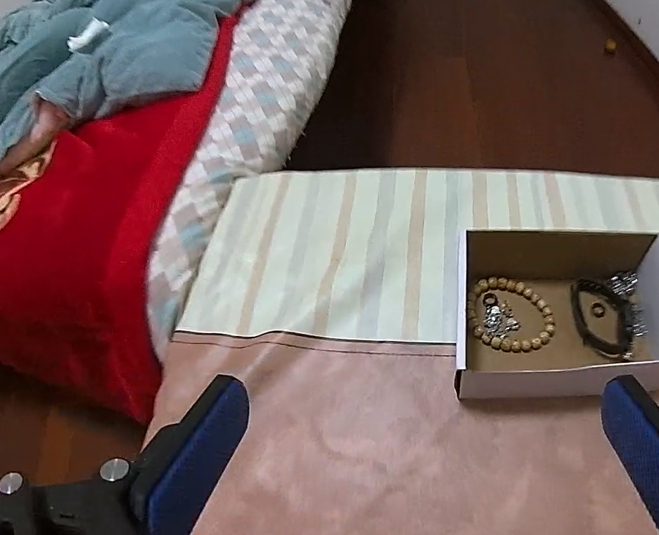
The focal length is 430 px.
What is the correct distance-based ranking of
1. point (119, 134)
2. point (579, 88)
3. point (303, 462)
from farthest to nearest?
1. point (579, 88)
2. point (119, 134)
3. point (303, 462)

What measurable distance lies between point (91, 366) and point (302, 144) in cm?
93.4

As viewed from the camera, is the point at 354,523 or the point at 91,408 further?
the point at 91,408

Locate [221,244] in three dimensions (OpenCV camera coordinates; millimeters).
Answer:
(-122, -25, 476)

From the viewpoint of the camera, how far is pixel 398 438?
0.321 m

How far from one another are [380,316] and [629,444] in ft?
1.002

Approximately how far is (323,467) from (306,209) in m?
0.275

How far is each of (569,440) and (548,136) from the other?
41.87 inches

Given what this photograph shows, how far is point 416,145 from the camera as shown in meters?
1.172

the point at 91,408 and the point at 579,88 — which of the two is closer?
the point at 91,408

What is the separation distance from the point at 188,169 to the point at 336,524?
0.426 m

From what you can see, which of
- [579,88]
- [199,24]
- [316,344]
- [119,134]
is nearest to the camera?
[316,344]

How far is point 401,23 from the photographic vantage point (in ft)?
5.446

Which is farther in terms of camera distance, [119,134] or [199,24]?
[199,24]

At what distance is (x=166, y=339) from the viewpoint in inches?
17.17

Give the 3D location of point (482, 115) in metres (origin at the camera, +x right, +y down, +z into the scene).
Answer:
(0.454, -0.467, 1.196)

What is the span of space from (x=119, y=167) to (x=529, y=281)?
0.513m

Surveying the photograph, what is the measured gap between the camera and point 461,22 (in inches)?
62.23

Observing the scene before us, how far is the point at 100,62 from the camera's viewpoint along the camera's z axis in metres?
0.621

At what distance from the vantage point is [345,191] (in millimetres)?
484

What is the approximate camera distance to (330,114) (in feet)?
4.365

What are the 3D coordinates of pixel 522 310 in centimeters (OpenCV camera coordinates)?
(17.0, 3.9, 35.3)

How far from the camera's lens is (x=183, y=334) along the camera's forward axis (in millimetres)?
422
